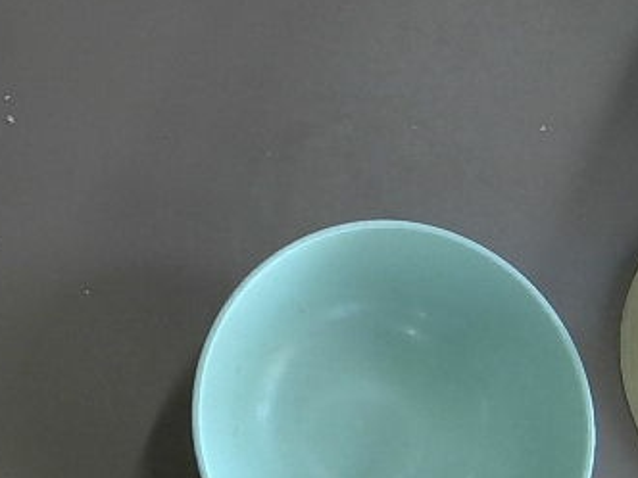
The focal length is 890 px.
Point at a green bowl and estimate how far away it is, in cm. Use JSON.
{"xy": [394, 404], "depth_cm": 34.3}
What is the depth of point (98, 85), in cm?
38.0
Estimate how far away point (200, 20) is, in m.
0.390
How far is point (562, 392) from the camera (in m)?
0.305
